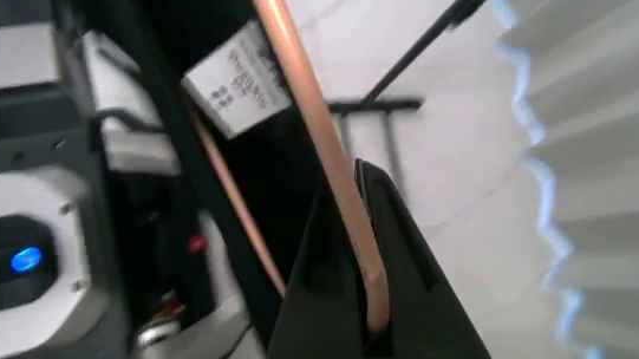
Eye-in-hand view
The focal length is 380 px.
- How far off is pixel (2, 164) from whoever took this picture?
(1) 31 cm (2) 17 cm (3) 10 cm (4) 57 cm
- (1)
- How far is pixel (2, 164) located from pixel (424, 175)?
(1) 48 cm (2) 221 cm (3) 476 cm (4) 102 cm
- (4)
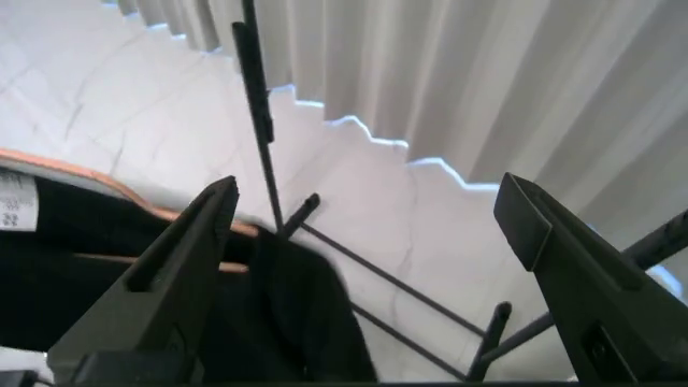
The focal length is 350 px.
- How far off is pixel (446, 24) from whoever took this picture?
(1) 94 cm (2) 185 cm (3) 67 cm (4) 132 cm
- (1)
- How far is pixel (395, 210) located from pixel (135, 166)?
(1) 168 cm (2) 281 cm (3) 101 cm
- (3)
